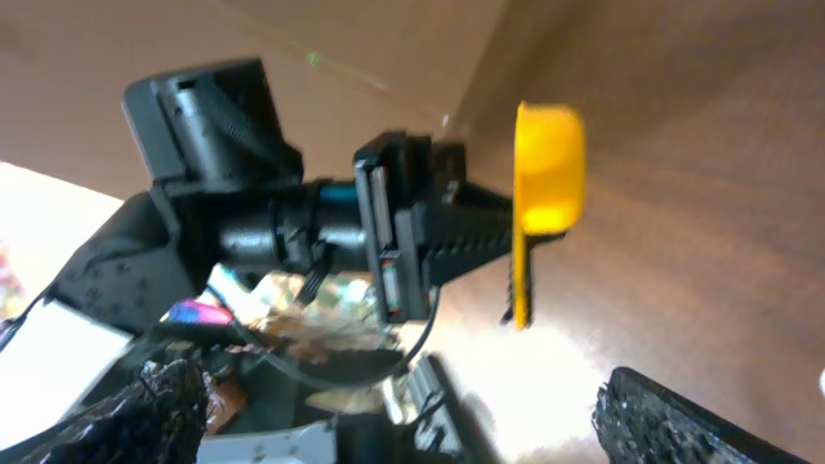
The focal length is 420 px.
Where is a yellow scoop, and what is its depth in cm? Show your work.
Pixel: (548, 179)
Endpoints: (513, 216), (578, 218)
Size in the image = sqrt((578 - 513)^2 + (218 - 216)^2) = 65 px
True size: about 3.2 cm
Depth = focal length * true size / size in the image = 420 * 3.2 / 65 = 20.7 cm
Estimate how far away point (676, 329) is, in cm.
31.6
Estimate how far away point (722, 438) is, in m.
0.062
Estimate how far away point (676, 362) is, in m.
0.307
